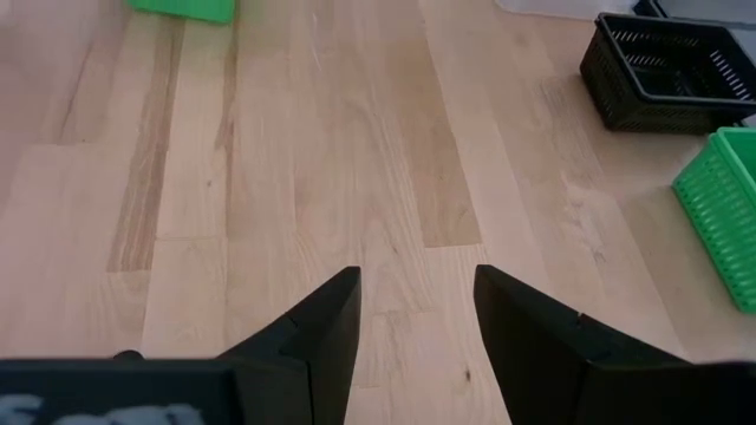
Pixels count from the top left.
What is the forward (approach-axis) distance from the jaw tips to the green basket at (x=715, y=187)?
A) 43.0 cm
B) 20.6 cm
B) 20.6 cm

left or right of the jaws: the green basket at (x=715, y=187)
A) right
B) left
A) right

